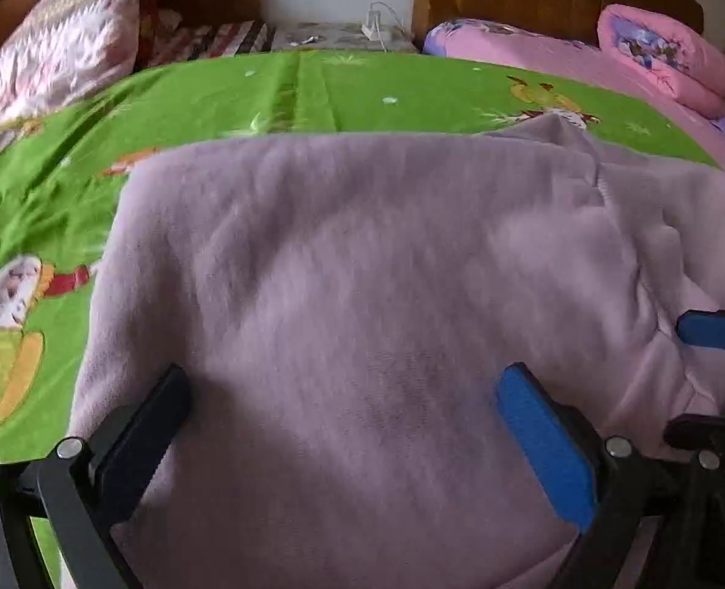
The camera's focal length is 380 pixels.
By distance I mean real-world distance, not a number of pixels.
Operator: I'm wondering how far the spot at pixel (298,118) is from the spot at pixel (183,372).
Robot: 0.211 meters
Operator: What is the distance between the camera and the spot at pixel (131,29)?
Robot: 0.670 meters
Operator: How much distance lies between the spot at pixel (398,255) and the spot at pixel (309,454), point to point?
Robot: 0.073 meters
Operator: Distance from camera: which is greater, the spot at pixel (298,118) or the spot at pixel (252,469)?
Robot: The spot at pixel (298,118)
Operator: Does the camera see the spot at pixel (309,454) at a greater distance than the spot at pixel (143,437)?
Robot: Yes
